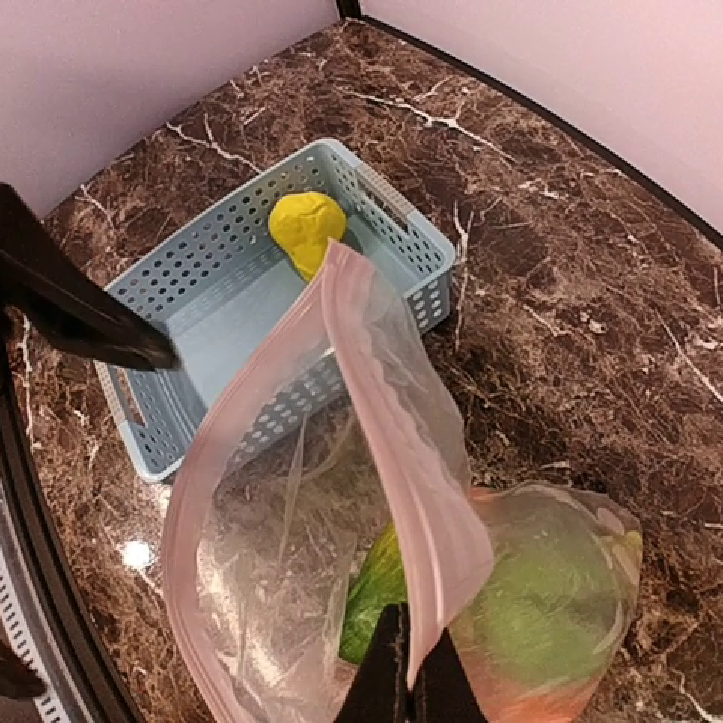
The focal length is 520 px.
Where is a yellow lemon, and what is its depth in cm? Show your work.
Pixel: (308, 219)
Endpoints: (286, 250), (327, 196)
Size in the image = √((327 - 286)² + (250 - 196)²) = 68 px
Physical size ≈ 6.3 cm
Distance from the camera = focal length · physical size / size in the image = 520 · 6.3 / 68 = 48.2 cm
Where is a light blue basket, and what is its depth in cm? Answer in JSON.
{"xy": [217, 285], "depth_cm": 50.2}
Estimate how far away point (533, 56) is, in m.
0.530
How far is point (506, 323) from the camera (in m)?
0.446
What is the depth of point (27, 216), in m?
0.115
